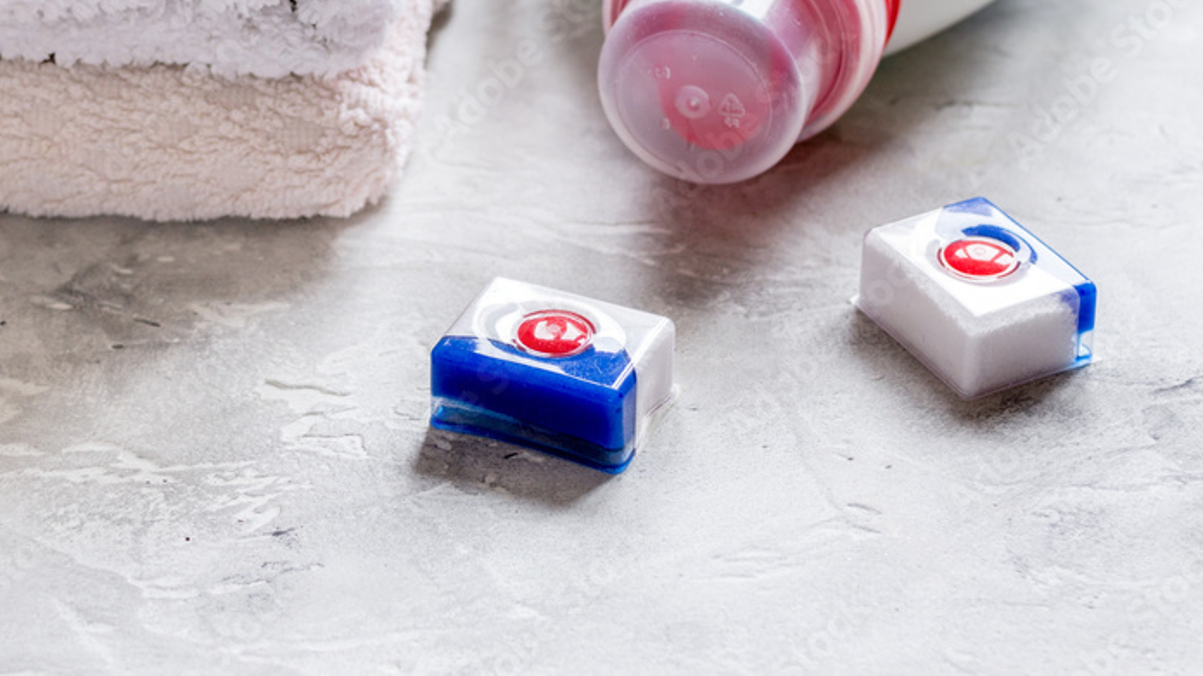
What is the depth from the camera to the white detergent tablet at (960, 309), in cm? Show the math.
Edges: (885, 224), (1062, 370)
True size across the view ≈ 4.4 cm
Size in the image = √((1062 - 885)² + (370 - 224)²) = 229 px
Focal length ≈ 3980 px
Depth = focal length · true size / size in the image = 3980 · 4.4 / 229 = 76.5 cm
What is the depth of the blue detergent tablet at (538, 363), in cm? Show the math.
Edges: (436, 343), (666, 401)
True size across the view ≈ 4.5 cm
Size in the image = √((666 - 436)² + (401 - 343)²) = 237 px
Depth = focal length · true size / size in the image = 3980 · 4.5 / 237 = 75.6 cm
